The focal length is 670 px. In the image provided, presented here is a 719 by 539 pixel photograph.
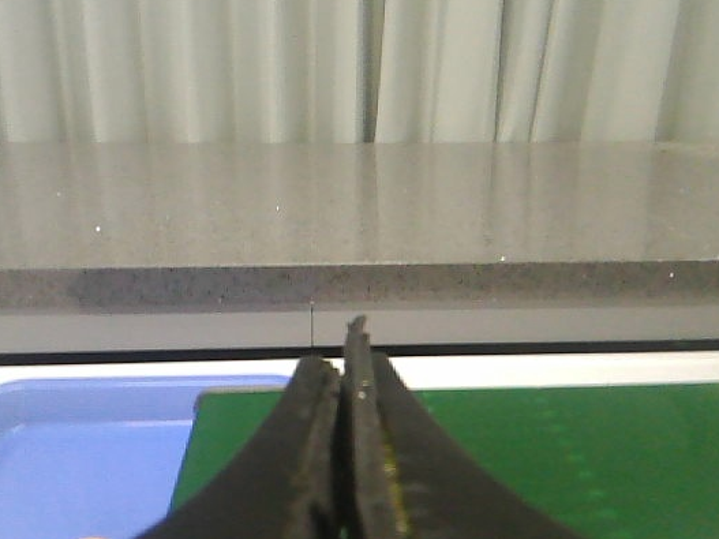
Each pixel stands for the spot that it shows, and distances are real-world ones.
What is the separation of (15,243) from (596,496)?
565mm

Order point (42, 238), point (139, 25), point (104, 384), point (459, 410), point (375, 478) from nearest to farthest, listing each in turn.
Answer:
point (375, 478)
point (459, 410)
point (104, 384)
point (42, 238)
point (139, 25)

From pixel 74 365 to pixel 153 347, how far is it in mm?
75

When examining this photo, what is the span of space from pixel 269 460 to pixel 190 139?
3.793 ft

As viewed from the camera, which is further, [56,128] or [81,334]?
[56,128]

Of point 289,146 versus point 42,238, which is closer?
point 42,238

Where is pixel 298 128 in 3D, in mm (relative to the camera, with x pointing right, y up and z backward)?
(-109, 250, -1178)

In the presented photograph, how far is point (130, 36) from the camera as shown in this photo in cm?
110.4

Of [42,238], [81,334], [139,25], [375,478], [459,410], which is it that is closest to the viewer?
[375,478]

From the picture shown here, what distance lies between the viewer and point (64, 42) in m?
1.102

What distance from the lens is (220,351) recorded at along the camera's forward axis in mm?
640

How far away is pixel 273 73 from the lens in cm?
113.1

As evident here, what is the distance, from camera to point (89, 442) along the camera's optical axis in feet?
1.660

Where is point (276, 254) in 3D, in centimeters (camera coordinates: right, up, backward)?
(-7.9, 1.4, -63.4)

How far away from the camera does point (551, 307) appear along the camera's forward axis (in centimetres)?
64.7

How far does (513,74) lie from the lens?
1.145 meters

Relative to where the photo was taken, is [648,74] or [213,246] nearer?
[213,246]

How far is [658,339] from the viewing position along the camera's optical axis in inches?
26.27

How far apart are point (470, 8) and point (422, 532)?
3.686 ft

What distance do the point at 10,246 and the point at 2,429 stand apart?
0.208m

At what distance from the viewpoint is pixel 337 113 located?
1.169 meters

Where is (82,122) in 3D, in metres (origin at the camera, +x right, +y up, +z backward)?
(-0.484, 0.257, -1.154)

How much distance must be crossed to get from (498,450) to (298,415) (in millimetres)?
324
